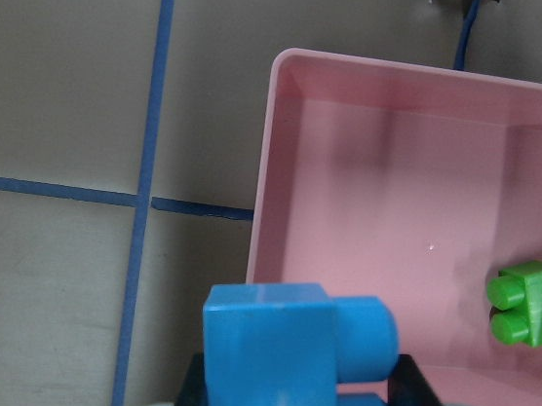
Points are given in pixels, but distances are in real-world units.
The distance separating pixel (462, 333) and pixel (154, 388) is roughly 0.276 m.
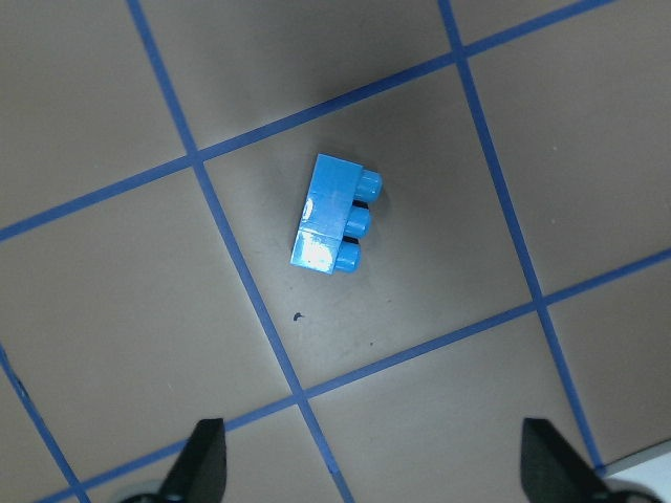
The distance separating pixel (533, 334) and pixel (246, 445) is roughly 0.287 m.
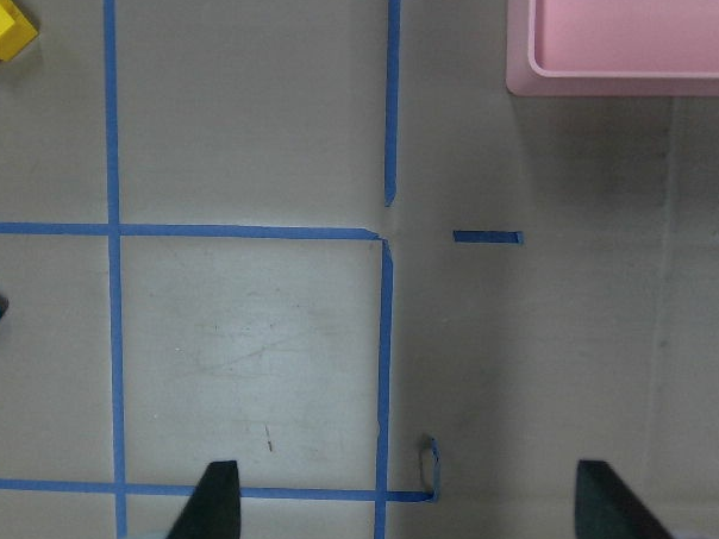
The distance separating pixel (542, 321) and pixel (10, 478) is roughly 0.511 m.
